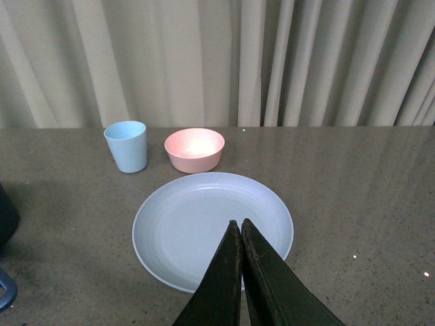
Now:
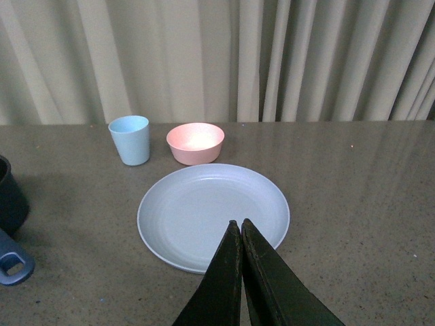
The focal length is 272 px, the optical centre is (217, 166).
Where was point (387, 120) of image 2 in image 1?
[393, 126]
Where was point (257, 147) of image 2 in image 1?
[259, 153]
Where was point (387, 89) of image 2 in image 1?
[392, 93]
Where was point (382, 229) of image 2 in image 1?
[390, 244]
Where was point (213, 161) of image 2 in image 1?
[212, 169]
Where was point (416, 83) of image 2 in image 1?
[423, 87]
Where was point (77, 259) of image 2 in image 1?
[68, 276]
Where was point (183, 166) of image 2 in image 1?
[182, 174]
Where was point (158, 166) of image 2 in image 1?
[155, 173]
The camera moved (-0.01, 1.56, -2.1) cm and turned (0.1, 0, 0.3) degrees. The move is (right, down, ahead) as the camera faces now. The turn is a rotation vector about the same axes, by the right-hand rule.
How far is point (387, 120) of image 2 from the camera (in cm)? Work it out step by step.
Same point in image 1: (393, 126)
Lens distortion: small
Corrected for the turn = (393, 126) rotated by (-0.1, 0, -0.3) degrees = (393, 126)
Disparity in x = 393 - 387 = 6 px, too small to triangulate
Estimated depth ≈ 73.3 cm
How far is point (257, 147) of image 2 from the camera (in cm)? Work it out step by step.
Same point in image 1: (259, 153)
Lens distortion: small
Corrected for the turn = (259, 153) rotated by (-0.1, 0, -0.3) degrees = (259, 153)
Disparity in y = 153 - 147 = 6 px, too small to triangulate
Estimated depth ≈ 61.5 cm
